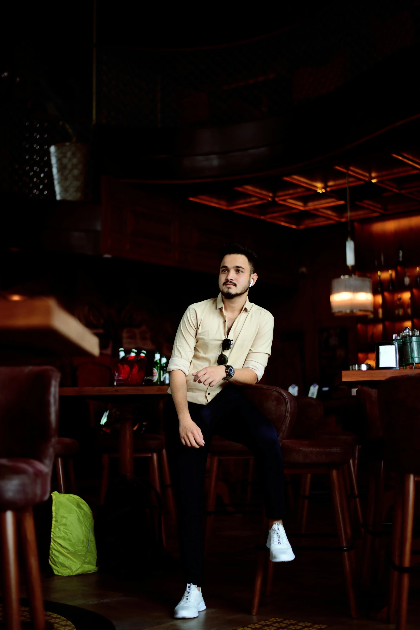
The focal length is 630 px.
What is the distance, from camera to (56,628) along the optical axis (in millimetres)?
2199

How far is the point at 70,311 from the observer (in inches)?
307

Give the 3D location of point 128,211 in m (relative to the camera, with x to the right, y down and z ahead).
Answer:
(-0.89, -1.13, 6.87)

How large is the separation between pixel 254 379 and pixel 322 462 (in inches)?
17.4

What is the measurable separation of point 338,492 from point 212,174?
455cm

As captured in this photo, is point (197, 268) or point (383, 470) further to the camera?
point (197, 268)

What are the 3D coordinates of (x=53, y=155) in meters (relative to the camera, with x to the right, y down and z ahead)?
(-1.79, -1.82, 7.20)

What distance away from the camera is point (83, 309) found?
26.0 ft

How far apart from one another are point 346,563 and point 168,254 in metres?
5.24

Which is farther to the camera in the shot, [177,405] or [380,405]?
[177,405]

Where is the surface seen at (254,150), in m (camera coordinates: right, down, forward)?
(0.45, -1.65, 6.32)

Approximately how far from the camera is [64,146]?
23.8 ft

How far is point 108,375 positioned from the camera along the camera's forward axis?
7.49 meters

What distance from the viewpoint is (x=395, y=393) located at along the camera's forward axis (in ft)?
6.75

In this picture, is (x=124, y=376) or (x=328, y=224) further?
(x=328, y=224)

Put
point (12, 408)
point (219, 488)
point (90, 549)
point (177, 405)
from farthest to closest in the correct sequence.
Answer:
point (219, 488) → point (90, 549) → point (177, 405) → point (12, 408)

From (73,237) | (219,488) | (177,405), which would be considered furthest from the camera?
(73,237)

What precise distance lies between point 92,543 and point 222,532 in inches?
47.6

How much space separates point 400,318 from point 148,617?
634 cm

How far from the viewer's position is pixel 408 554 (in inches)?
76.7

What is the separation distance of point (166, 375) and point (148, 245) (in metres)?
3.01

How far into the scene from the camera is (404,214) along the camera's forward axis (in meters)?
8.23

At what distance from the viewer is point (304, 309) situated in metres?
9.05
